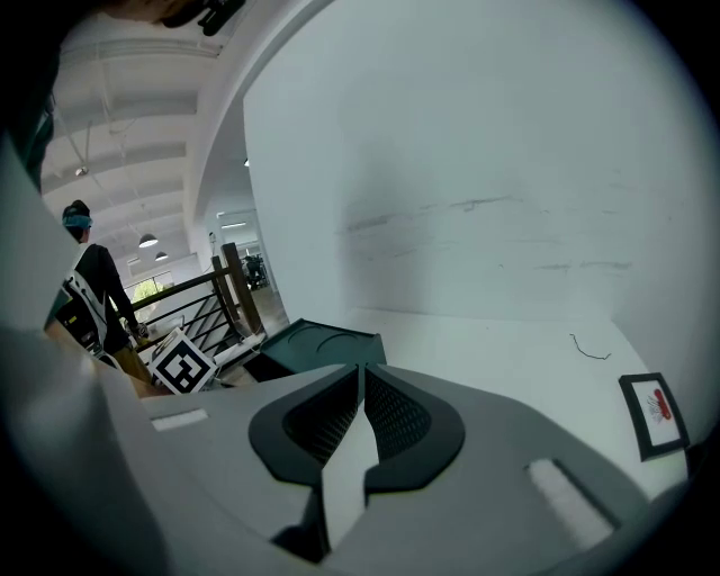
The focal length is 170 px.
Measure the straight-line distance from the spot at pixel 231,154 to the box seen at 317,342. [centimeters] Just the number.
432.6
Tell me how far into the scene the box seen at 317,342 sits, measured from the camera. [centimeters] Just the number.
34.3
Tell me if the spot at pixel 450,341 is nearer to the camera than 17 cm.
No
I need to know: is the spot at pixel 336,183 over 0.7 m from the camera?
No
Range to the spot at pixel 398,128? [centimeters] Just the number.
33.2
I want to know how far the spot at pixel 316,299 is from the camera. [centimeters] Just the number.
75.3
